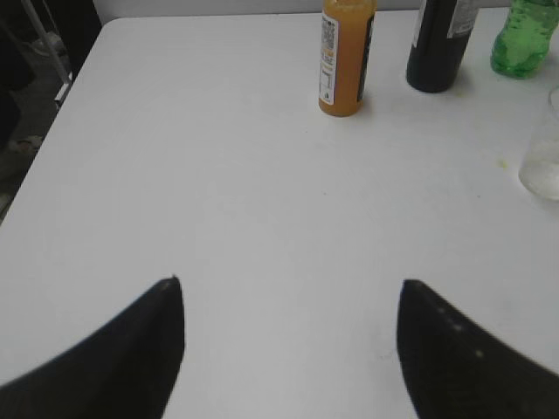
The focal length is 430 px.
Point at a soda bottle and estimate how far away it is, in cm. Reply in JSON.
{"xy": [521, 47], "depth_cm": 50.8}
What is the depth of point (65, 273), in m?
0.378
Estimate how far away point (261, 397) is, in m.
0.309
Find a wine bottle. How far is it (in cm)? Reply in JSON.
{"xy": [445, 21], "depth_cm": 45.2}
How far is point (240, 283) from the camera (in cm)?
36.6
